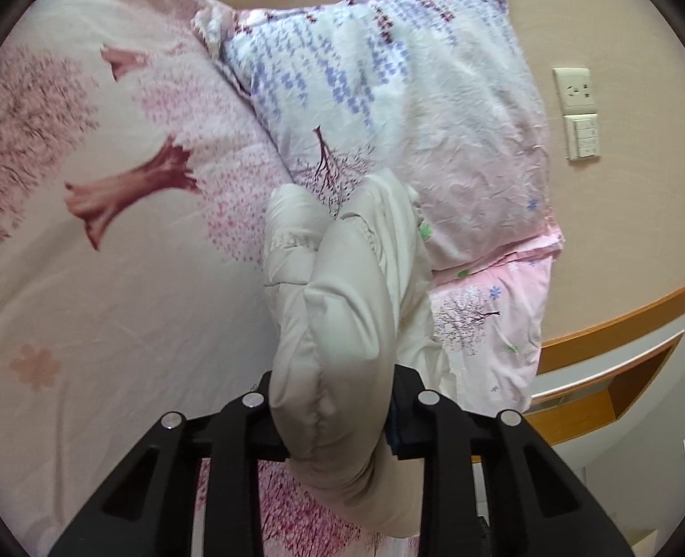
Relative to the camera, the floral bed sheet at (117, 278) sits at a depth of 0.107 m.
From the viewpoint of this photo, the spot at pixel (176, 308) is 0.141 m away.
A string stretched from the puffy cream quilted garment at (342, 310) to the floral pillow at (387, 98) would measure 0.255 m.
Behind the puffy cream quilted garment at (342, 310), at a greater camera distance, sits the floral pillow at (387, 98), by 0.158 m.
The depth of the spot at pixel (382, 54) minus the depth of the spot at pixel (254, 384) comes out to 0.034 m.
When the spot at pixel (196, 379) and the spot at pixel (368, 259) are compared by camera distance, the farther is the spot at pixel (196, 379).
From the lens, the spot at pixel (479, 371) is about 0.478 m away.
